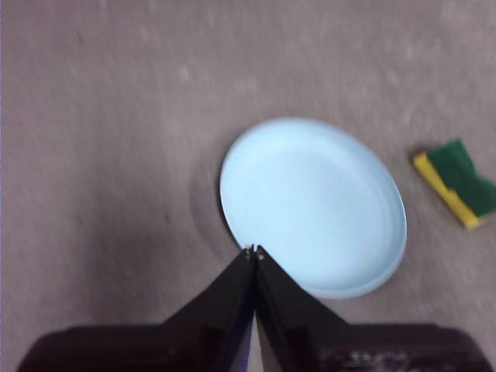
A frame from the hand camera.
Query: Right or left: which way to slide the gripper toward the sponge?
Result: right
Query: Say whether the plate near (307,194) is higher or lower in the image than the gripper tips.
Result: higher
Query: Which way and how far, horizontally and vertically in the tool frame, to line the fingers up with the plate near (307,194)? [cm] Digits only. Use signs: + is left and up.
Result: [-5.9, -7.1]
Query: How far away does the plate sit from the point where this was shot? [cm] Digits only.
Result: 38.5
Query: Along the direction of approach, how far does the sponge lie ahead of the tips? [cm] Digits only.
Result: 28.9
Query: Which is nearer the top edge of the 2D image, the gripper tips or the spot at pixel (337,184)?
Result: the spot at pixel (337,184)
